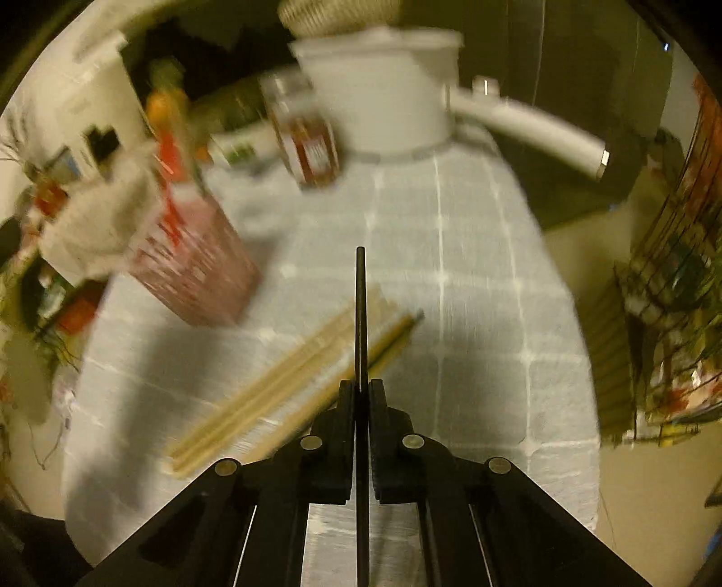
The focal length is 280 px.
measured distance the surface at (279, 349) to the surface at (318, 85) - 311 mm
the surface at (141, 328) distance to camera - 248 mm
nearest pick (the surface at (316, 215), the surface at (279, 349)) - the surface at (279, 349)
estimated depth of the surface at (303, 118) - 229 mm
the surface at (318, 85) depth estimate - 248 mm
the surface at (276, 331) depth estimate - 228 mm
